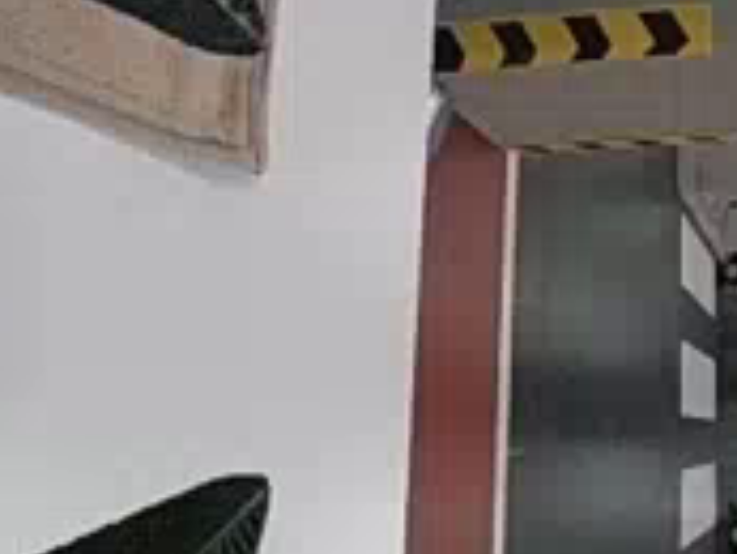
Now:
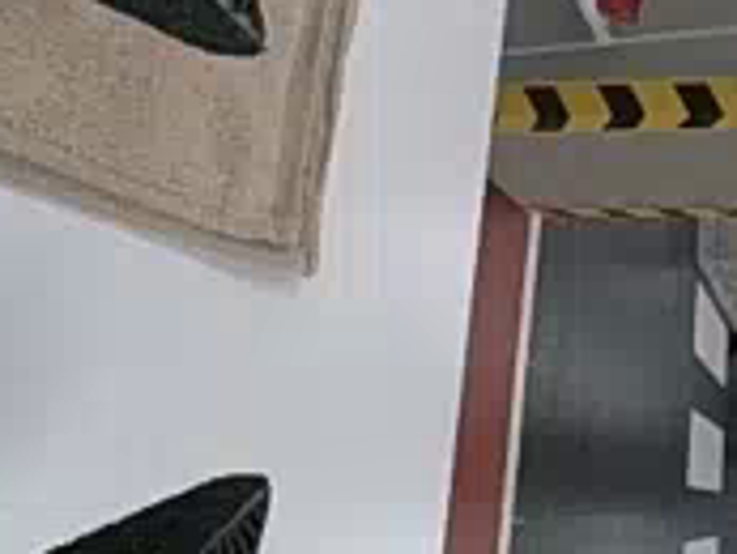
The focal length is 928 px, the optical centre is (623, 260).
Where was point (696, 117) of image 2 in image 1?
[662, 44]
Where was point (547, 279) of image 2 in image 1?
[528, 216]
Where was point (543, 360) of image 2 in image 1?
[528, 296]
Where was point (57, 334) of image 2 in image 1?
[32, 214]
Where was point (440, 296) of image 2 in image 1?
[392, 201]
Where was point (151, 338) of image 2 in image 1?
[117, 223]
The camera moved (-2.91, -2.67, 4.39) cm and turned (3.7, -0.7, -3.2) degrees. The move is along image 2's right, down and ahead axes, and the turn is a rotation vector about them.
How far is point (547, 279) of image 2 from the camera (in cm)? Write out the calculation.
In image 1: (528, 216)
Lens distortion: small
With the camera's turn undone = (528, 216) rotated by (-3.7, 0.7, 3.2) degrees = (540, 271)
Parallax in y = 271 - 279 = -8 px, too small to triangulate
Depth by eye ≈ 341.2 cm
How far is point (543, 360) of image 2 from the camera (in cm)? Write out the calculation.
In image 1: (528, 296)
Lens distortion: small
With the camera's turn undone = (528, 296) rotated by (-3.7, 0.7, 3.2) degrees = (536, 351)
Parallax in y = 351 - 360 = -9 px, too small to triangulate
Depth by eye ≈ 335.8 cm
